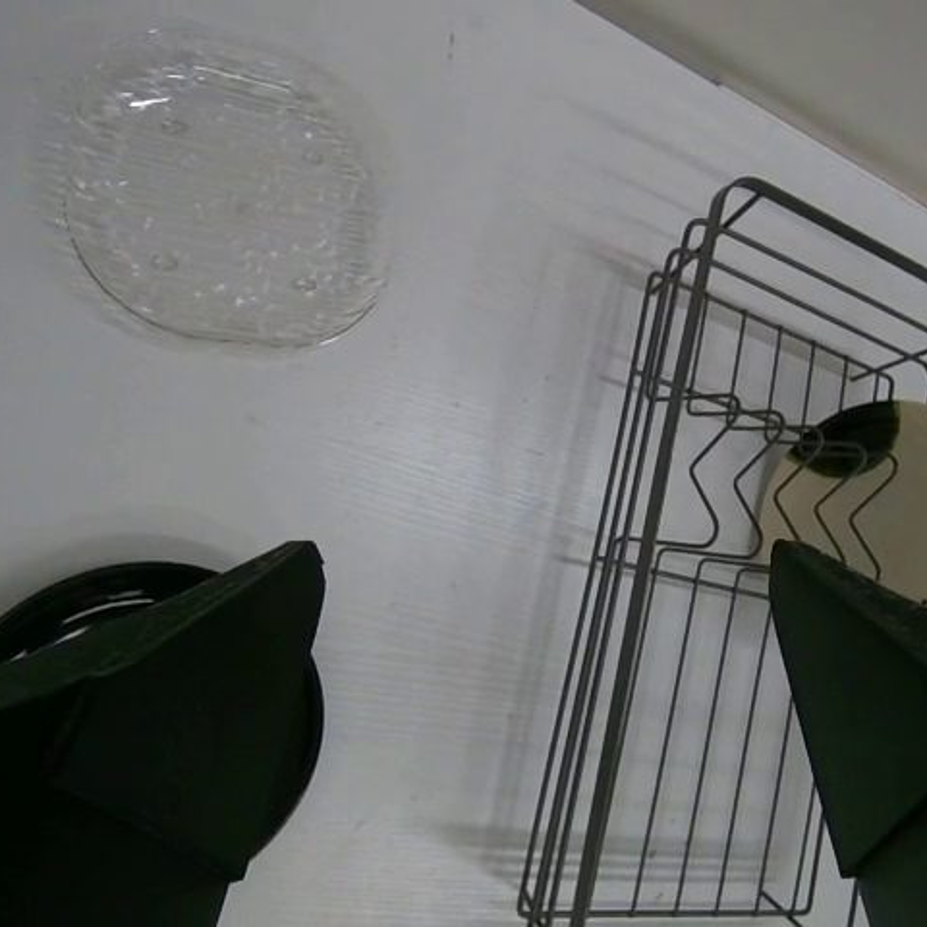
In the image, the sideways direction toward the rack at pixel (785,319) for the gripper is right.
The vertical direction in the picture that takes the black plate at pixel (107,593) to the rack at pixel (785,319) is up.
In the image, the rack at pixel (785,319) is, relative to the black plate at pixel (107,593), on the right.
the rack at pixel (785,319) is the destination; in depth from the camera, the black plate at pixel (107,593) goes farther
